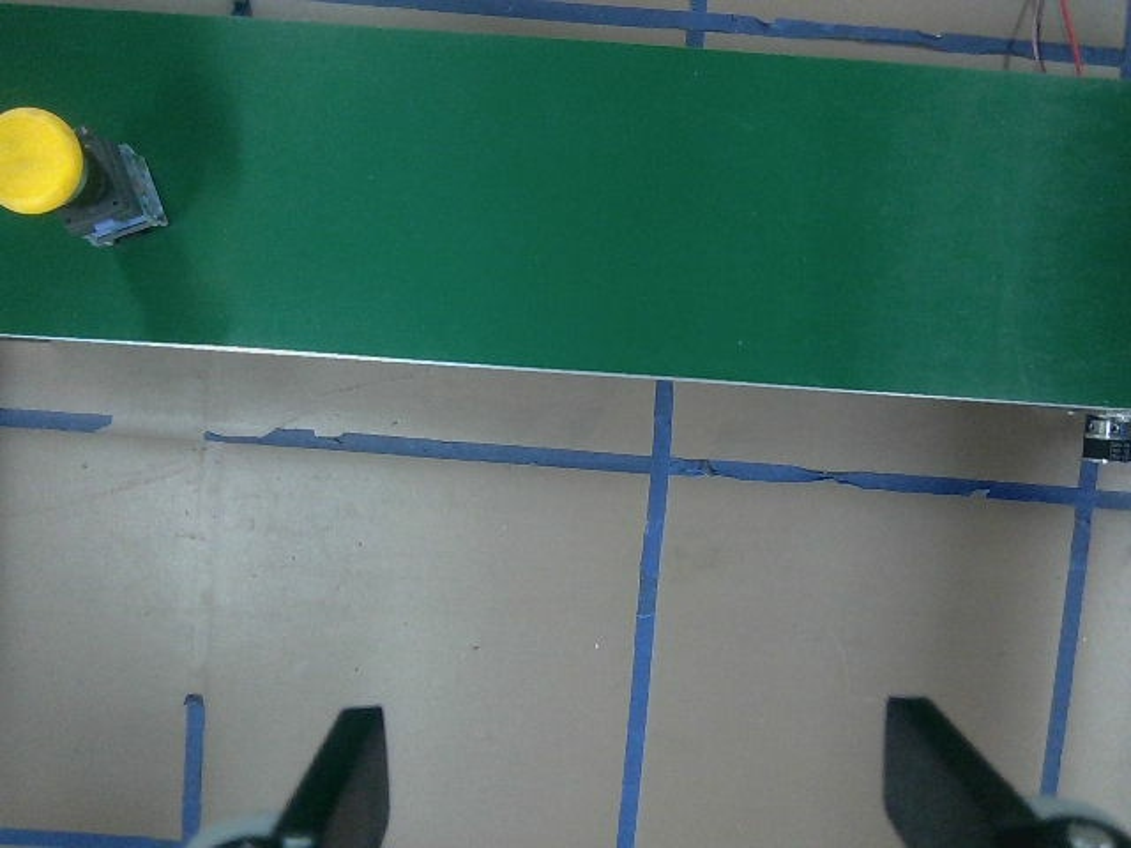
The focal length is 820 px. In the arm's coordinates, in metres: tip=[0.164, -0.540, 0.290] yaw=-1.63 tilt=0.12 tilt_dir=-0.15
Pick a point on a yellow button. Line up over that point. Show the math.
Yellow button: pixel (41, 151)
Spot straight below the gripper: (588, 531)
Offset right in the picture ~ -0.206 m
Offset up in the picture ~ 0.166 m
Picture right, in the arm's axes = (cos(yaw), sin(yaw)) = (cos(-1.63), sin(-1.63)) = (-0.059, -0.998)
Picture up, in the arm's axes = (-sin(yaw), cos(yaw)) = (0.998, -0.059)
Move = offset right * picture right + offset up * picture up = -0.206 * (-0.059, -0.998) + 0.166 * (0.998, -0.059) = (0.178, 0.196) m
Goal = tip + move = (0.164, -0.540) + (0.178, 0.196) = (0.342, -0.344) m
Length of the move = sqrt(0.178**2 + 0.196**2) = 0.265 m
Lined up before the move (within 0.02 m)? 0.265 >= 0.02, so no
